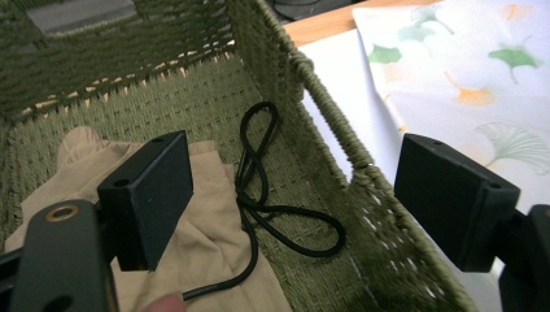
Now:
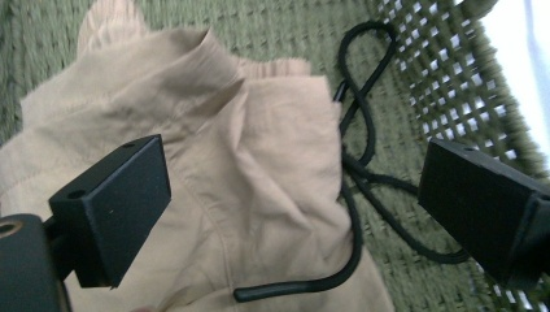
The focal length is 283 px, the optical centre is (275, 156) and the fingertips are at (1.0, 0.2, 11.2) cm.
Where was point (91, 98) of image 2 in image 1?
[68, 193]
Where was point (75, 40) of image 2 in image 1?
[56, 155]
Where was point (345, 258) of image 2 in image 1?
[246, 263]
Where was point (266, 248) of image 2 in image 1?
[192, 269]
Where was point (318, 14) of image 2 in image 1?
[225, 104]
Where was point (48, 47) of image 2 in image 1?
[36, 162]
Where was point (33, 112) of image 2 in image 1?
[30, 209]
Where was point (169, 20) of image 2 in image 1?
[121, 127]
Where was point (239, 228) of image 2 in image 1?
[177, 260]
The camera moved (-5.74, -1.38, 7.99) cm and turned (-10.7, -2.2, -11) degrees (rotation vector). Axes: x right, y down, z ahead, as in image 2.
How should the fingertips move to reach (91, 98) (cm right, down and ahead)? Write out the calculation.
Match in image 1: (68, 193)
Lens distortion: small
Without the rotation = (68, 193) rotated by (10.7, 2.2, 11) degrees = (85, 102)
Parallax in x = 85 - 91 = -6 px, too small to triangulate
Depth ≈ 11.7 cm
Right of the camera = (x - centre x) · depth / focal length = (91 - 275) · 11.7 / 283 = -7.6 cm
Down from the camera = (y - centre y) · depth / focal length = (98 - 156) · 11.7 / 283 = -2.4 cm
From the fingertips = (right, down, depth) - fingertips = (-7.6, -2.4, 11.7) - (1.0, 0.2, 11.2) = (-8.6, -2.6, 0.5) cm
Between the fingers? no
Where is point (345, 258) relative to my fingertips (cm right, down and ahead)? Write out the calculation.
Match in image 1: (246, 263)
Lens distortion: small
Without the rotation = (246, 263) rotated by (10.7, 2.2, 11) degrees = (244, 200)
Parallax in x = 244 - 345 = -101 px
Pixels from centre = 244 - 275 = -31 px
Depth = (focal length · move right - pixels from centre · move ahead) / parallax = (283 · (-5.74) - (-31) · 7.99) / (-101) = (-1624.42 - (-247.69)) / (-101) = -1376.73 / (-101) = 13.6 cm
Right of the camera = (x - centre x) · depth / focal length = (345 - 275) · 13.6 / 283 = 3.4 cm
Down from the camera = (y - centre y) · depth / focal length = (258 - 156) · 13.6 / 283 = 4.9 cm
From the fingertips = (right, down, depth) - fingertips = (3.4, 4.9, 13.6) - (1.0, 0.2, 11.2) = (2.4, 4.7, 2.4) cm
Between the fingers? no
